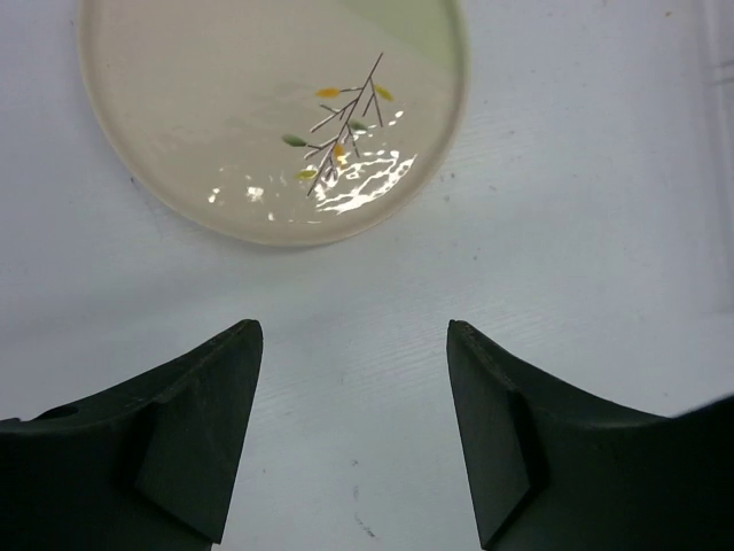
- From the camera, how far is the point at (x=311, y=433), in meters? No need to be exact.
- Approximately 0.30m
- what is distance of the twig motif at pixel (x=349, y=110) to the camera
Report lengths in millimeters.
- Approximately 268mm
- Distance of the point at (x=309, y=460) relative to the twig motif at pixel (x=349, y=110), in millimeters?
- Approximately 227mm
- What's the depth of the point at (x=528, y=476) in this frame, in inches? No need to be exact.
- Approximately 3in
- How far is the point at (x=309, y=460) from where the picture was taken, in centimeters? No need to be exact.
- Approximately 30cm
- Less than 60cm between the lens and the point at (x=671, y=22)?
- Yes
